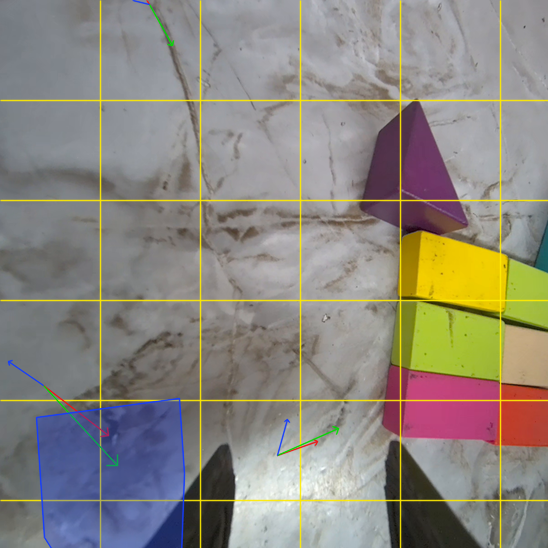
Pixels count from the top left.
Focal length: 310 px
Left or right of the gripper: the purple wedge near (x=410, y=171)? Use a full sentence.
With respect to the fingers, the purple wedge near (x=410, y=171) is located on the right.

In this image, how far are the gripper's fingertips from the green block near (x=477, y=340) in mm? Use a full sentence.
The distance separating the green block near (x=477, y=340) from the fingertips is 108 mm.

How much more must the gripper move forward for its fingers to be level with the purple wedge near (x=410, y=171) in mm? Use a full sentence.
Depth-wise, along the approach, the purple wedge near (x=410, y=171) lies in front of the fingers by 71 mm.

